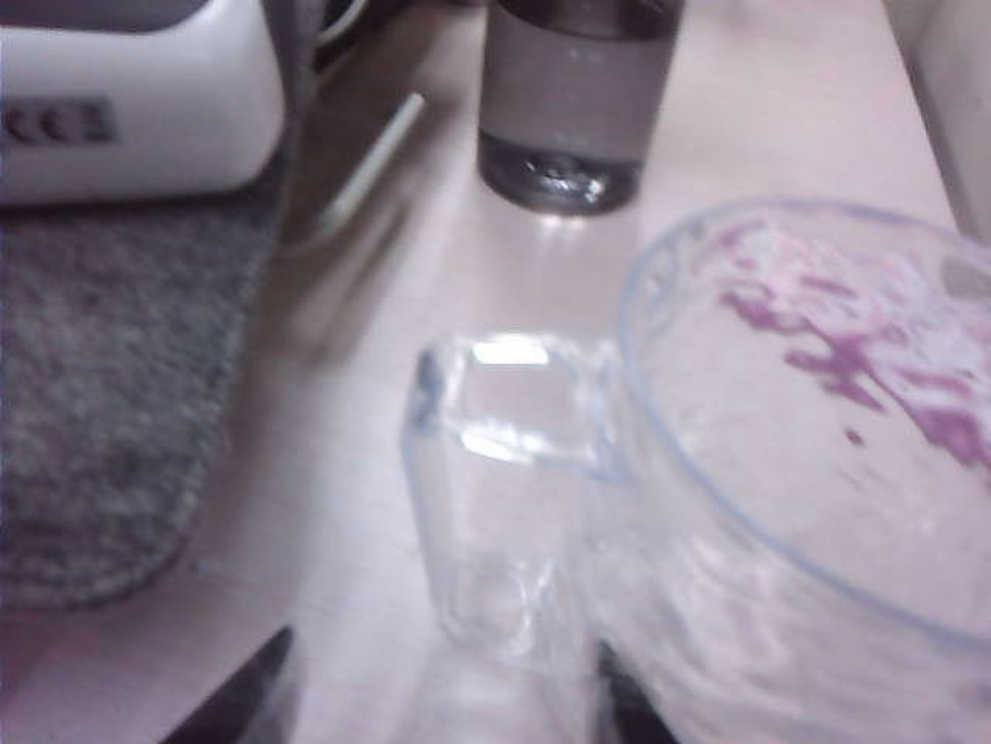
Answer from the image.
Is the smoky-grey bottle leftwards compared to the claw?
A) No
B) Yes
A
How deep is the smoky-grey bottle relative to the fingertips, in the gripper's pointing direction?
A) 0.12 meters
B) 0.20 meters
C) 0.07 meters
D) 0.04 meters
B
